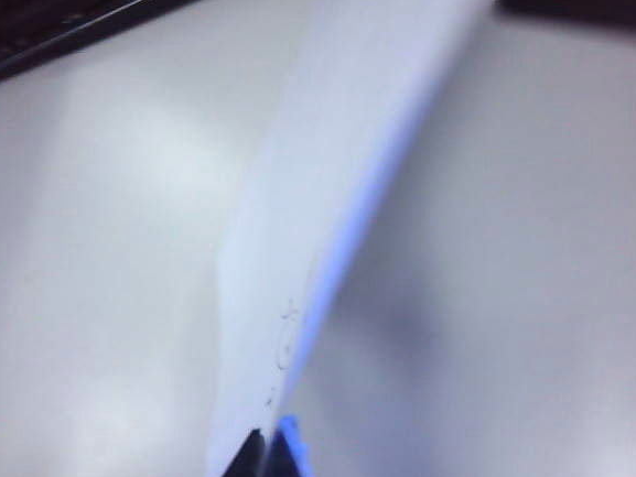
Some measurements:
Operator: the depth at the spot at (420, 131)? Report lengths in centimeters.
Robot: Its depth is about 24.7 centimeters.
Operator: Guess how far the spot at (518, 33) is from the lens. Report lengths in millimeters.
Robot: Roughly 240 millimeters from the viewpoint.
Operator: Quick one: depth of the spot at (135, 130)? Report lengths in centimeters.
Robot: Somewhere near 32.3 centimeters.
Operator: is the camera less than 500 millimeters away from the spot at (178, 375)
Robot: Yes
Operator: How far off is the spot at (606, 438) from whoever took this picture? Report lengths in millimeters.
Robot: 186 millimeters from the camera.
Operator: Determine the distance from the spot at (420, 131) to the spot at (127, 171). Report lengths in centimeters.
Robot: The distance is about 18.4 centimeters.
